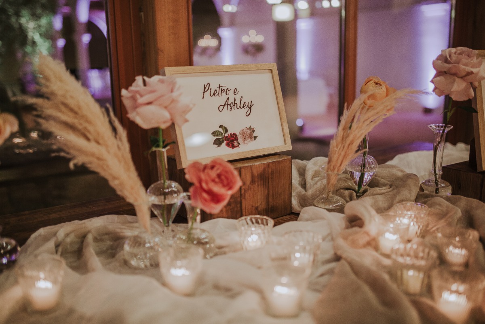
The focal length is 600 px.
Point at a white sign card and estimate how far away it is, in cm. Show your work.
Location: (230, 113)
Edge pixels: (173, 126), (283, 107)
Apparent size = √((283 - 173)² + (126 - 107)²) = 112 px
Real size ≈ 18.2 cm
Distance from the camera = focal length × real size / apparent size = 600 × 18.2 / 112 = 97.5 cm
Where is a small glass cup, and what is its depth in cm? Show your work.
Location: (41, 281)
Edge pixels: (37, 311), (45, 253)
Apparent size = √((45 - 37)² + (311 - 253)²) = 59 px
Real size ≈ 6.8 cm
Distance from the camera = focal length × real size / apparent size = 600 × 6.8 / 59 = 69.2 cm
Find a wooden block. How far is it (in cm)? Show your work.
Location: (254, 188)
Edge pixels: (170, 178), (291, 187)
Apparent size = √((291 - 170)² + (187 - 178)²) = 121 px
Real size ≈ 19.7 cm
Distance from the camera = focal length × real size / apparent size = 600 × 19.7 / 121 = 97.7 cm
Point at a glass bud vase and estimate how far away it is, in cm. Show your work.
Location: (165, 196)
Edge pixels: (161, 150), (169, 240)
Apparent size = √((169 - 161)² + (240 - 150)²) = 90 px
Real size ≈ 12.5 cm
Distance from the camera = focal length × real size / apparent size = 600 × 12.5 / 90 = 83.3 cm
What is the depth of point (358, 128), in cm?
92.5
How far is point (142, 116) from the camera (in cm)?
75.0
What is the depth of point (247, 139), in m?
0.980
